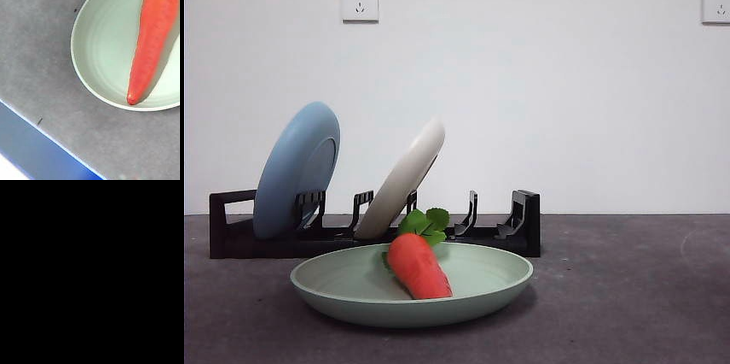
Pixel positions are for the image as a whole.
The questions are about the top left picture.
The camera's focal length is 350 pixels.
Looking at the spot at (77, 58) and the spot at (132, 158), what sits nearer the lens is the spot at (132, 158).
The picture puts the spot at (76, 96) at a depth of 42.7 cm.
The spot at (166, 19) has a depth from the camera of 38.8 cm.
